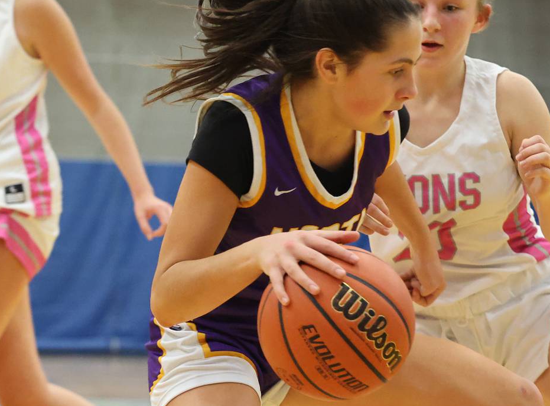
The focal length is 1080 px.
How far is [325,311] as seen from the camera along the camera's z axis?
2.01 meters

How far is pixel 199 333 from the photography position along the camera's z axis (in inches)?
94.1

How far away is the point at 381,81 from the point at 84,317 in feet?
32.9

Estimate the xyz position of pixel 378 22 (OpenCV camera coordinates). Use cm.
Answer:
(22, -38, 223)

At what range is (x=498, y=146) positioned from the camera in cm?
282

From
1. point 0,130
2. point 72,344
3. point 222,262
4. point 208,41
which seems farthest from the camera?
point 72,344

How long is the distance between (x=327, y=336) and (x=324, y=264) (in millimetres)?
182

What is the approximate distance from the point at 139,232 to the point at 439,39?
945cm

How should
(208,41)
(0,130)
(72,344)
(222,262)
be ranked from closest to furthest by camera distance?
(222,262) < (208,41) < (0,130) < (72,344)

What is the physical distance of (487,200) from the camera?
2788 mm

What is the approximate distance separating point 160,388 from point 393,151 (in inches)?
29.8

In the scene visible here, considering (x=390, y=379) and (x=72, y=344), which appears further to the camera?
(x=72, y=344)

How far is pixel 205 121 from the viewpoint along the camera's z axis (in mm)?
2281

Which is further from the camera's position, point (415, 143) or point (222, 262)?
point (415, 143)

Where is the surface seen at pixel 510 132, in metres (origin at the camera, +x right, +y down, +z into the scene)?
(0.62, -0.19, 2.85)

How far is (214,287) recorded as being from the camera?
82.8 inches

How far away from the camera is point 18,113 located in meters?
3.62

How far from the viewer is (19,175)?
354cm

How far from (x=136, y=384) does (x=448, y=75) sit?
6300 mm

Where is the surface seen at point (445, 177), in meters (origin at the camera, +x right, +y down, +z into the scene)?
(0.45, -0.07, 2.82)

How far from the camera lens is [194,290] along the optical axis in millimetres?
2137

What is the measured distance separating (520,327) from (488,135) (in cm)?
51

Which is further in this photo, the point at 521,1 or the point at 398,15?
the point at 521,1
